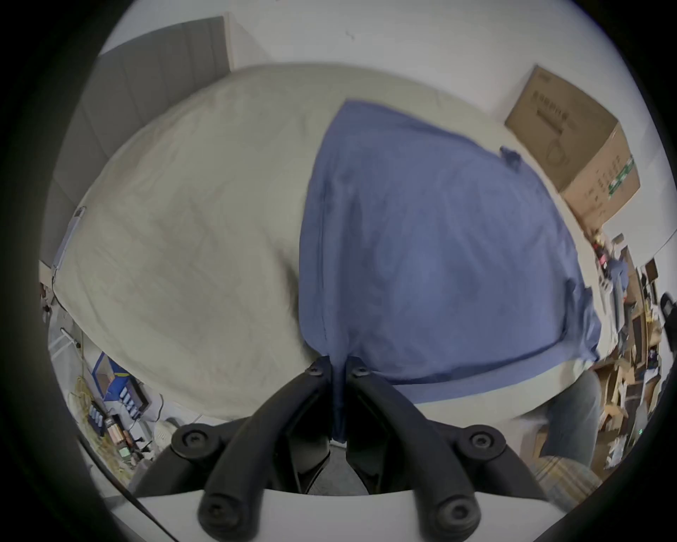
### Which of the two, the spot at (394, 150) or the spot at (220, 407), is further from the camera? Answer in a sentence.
The spot at (394, 150) lies farther out.

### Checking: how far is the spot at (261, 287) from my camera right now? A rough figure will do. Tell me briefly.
160 mm.

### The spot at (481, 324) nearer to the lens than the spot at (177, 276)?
Nope.

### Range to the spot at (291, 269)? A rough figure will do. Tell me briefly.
Close to 170 mm.

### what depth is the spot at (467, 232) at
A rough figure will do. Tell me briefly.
218 mm or so.

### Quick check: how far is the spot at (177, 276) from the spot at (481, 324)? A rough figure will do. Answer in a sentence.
My estimate is 318 mm.

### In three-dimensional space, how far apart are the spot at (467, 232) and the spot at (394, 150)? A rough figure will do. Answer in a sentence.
I get 158 mm.

